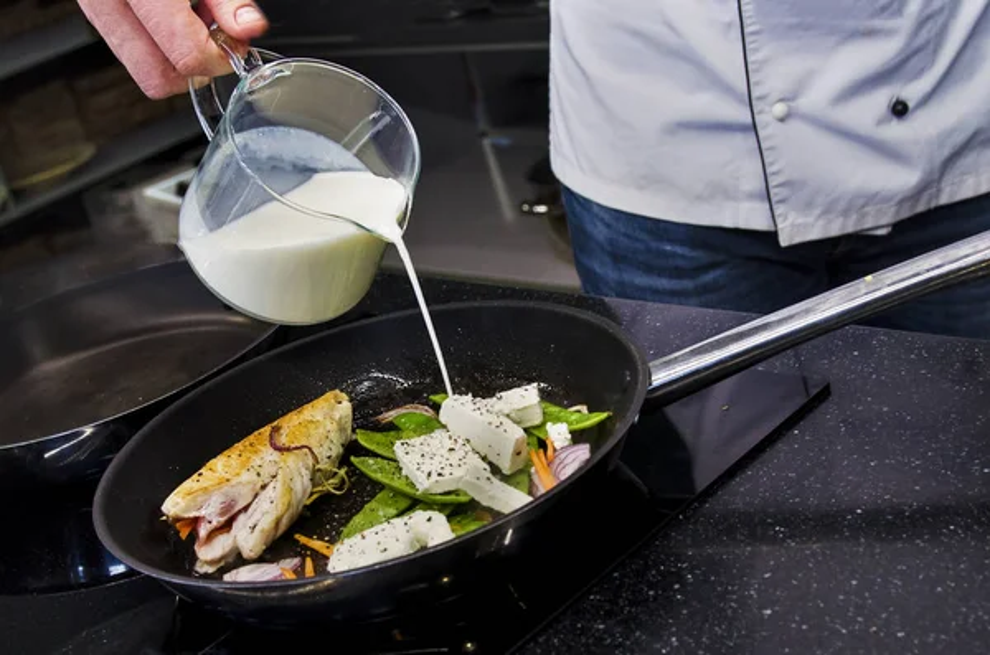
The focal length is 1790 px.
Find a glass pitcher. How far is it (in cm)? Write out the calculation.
Position in the image: (294, 185)
Endpoints: (284, 324), (307, 60)
Size in pixels = √((307 − 284)² + (324 − 60)²) = 265 px
Physical size ≈ 12.9 cm
Depth = focal length × physical size ÷ size in pixels = 1790 × 12.9 ÷ 265 = 87.1 cm
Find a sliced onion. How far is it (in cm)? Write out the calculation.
Position in the image: (263, 571)
Endpoints: (223, 578), (301, 565)
Size in pixels = √((301 − 223)² + (578 − 565)²) = 79 px
Physical size ≈ 3.6 cm
Depth = focal length × physical size ÷ size in pixels = 1790 × 3.6 ÷ 79 = 81.6 cm
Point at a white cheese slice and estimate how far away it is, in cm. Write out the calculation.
Position in the image: (391, 540)
Endpoints: (327, 563), (449, 523)
Size in pixels = √((449 − 327)² + (563 − 523)²) = 128 px
Physical size ≈ 5.7 cm
Depth = focal length × physical size ÷ size in pixels = 1790 × 5.7 ÷ 128 = 79.7 cm
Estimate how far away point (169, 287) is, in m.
1.084
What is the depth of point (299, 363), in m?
0.961
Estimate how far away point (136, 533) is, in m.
0.851
